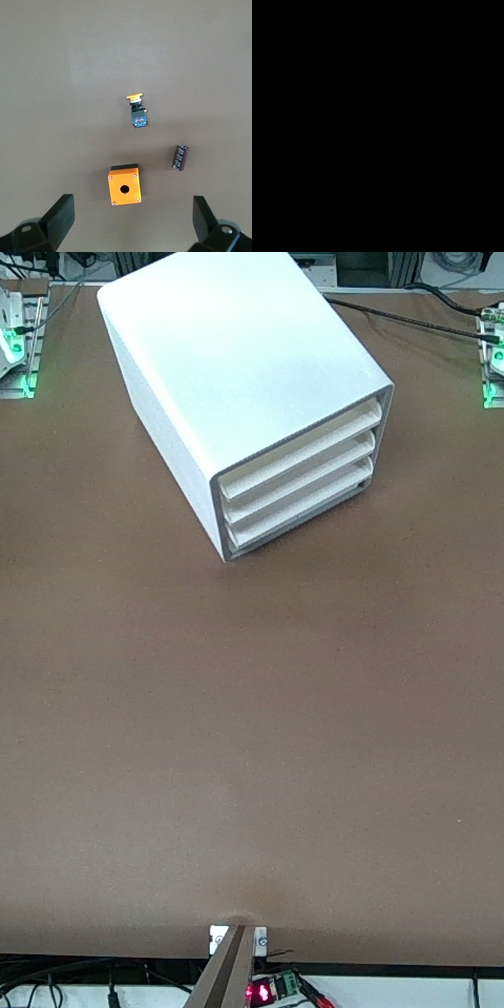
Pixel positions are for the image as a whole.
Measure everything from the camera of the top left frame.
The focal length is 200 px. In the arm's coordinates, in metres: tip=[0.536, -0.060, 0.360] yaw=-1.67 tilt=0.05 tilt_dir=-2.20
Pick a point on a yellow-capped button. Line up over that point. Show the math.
Yellow-capped button: pixel (137, 110)
Going straight down, the gripper lands at: (137, 130)
Error right in the picture ≈ 0.002 m
Error up in the picture ≈ 0.052 m
Picture right, in the arm's axes = (cos(yaw), sin(yaw)) = (cos(-1.67), sin(-1.67)) = (-0.099, -0.995)
Picture up, in the arm's axes = (-sin(yaw), cos(yaw)) = (0.995, -0.099)
Move = error right · picture right + error up · picture up = 0.002 · (-0.099, -0.995) + 0.052 · (0.995, -0.099) = (0.052, -0.007) m
New position = tip + move = (0.536, -0.060) + (0.052, -0.007) = (0.588, -0.067) m
Length of the move = √(0.052² + (-0.007)²) = 0.052 m
Lined up already (within 0.02 m)? 0.052 ≥ 0.02, so no
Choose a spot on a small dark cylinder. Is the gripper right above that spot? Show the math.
Small dark cylinder: pixel (180, 157)
Going straight down, the gripper lands at: (137, 130)
Error right in the picture ≈ 0.108 m
Error up in the picture ≈ -0.069 m
Picture right, in the arm's axes = (cos(yaw), sin(yaw)) = (cos(-1.67), sin(-1.67)) = (-0.099, -0.995)
Picture up, in the arm's axes = (-sin(yaw), cos(yaw)) = (0.995, -0.099)
Move = error right · picture right + error up · picture up = 0.108 · (-0.099, -0.995) + (-0.069) · (0.995, -0.099) = (-0.079, -0.101) m
New position = tip + move = (0.536, -0.060) + (-0.079, -0.101) = (0.457, -0.161) m
Length of the move = √((-0.079)² + (-0.101)²) = 0.128 m
Lined up (within 0.02 m)? 0.128 ≥ 0.02, so no
